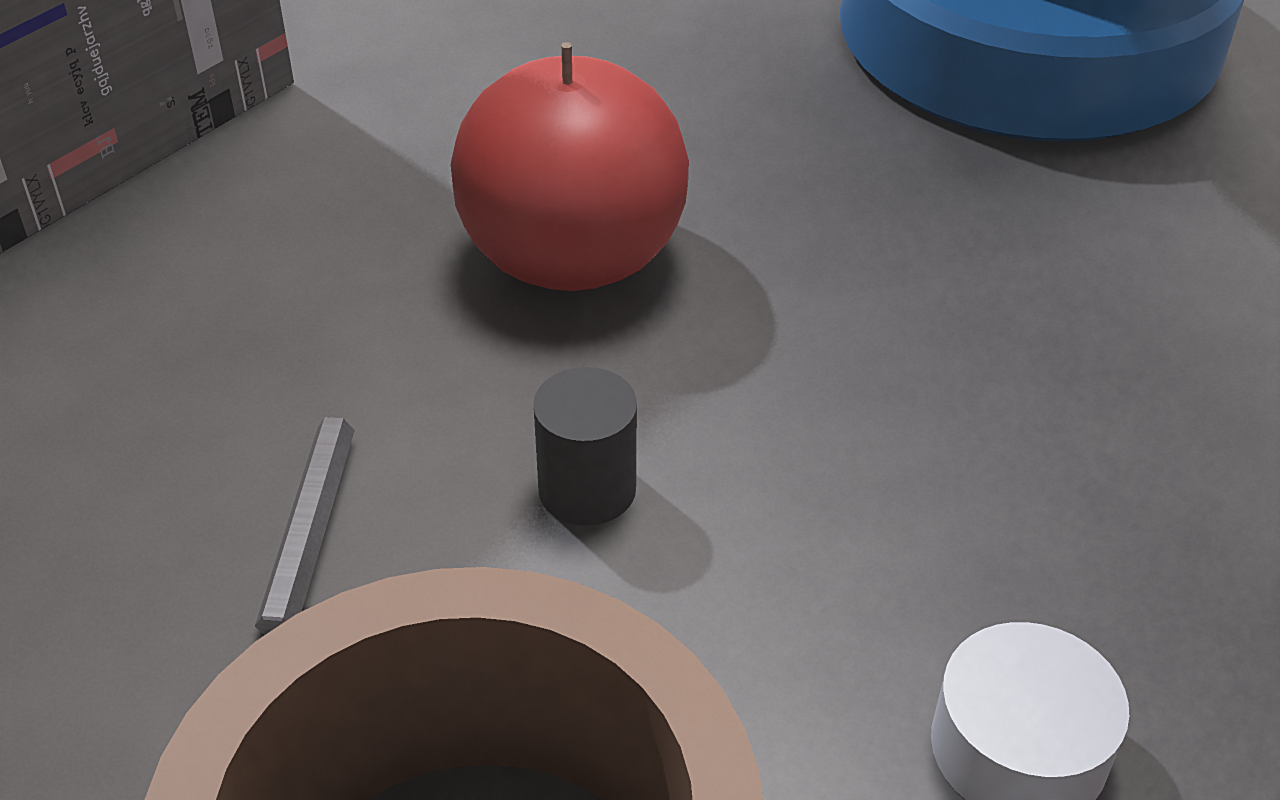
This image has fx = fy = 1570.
<question>Give me the range from the camera to the point at [998, 665]. Measure in m. Just the number.</question>
<answer>0.306</answer>
<question>Guess how far the cap near [1028, 716] is from the lens. Measure in m. Just the number.</question>
<answer>0.298</answer>
<question>What depth does the camera see the point at [700, 366] at? Measure in m. Just the number.</question>
<answer>0.389</answer>
